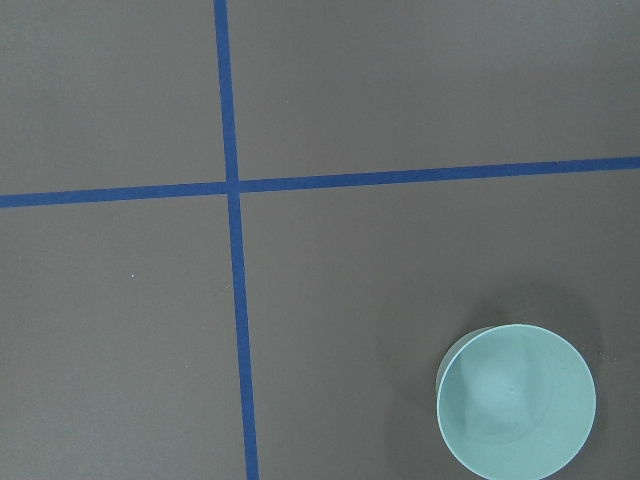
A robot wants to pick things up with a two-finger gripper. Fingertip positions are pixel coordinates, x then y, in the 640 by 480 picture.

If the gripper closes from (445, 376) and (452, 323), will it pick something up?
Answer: No

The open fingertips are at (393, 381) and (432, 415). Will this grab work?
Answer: No

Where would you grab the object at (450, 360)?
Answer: [[437, 336], [464, 359]]

